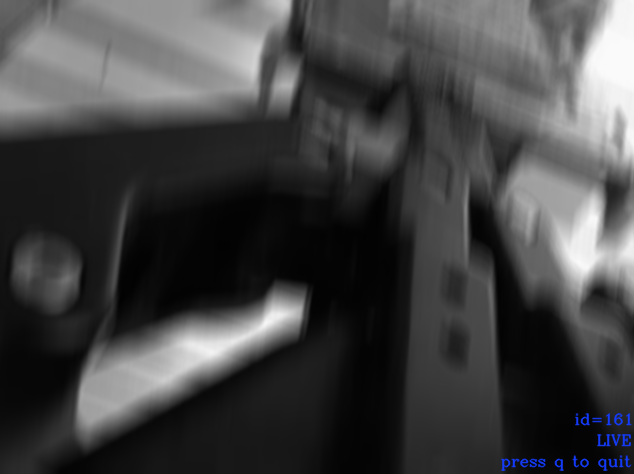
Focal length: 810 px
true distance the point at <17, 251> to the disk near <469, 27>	22 centimetres.
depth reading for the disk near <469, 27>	26 centimetres.
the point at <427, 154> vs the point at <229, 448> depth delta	6 centimetres.
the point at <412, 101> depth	15 centimetres.
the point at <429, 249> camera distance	10 centimetres.
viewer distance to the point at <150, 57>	39 centimetres.
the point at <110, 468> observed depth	6 centimetres.
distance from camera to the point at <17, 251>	8 centimetres.
